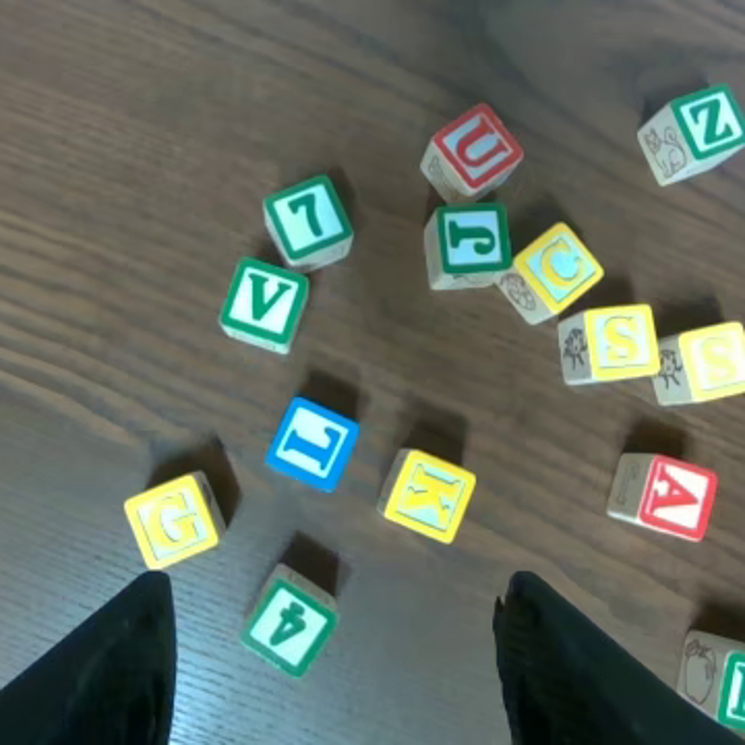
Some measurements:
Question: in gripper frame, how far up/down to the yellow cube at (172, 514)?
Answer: It's 3.8 inches down in the gripper's frame.

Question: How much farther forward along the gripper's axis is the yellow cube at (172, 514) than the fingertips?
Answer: Something like 5.7 inches.

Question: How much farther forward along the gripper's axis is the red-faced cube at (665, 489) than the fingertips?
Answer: Something like 6.2 inches.

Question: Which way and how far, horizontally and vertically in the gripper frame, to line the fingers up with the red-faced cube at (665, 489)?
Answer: It's 5.5 inches right and 3.7 inches down.

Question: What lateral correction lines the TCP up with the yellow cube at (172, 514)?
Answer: Something like 2.5 inches left.

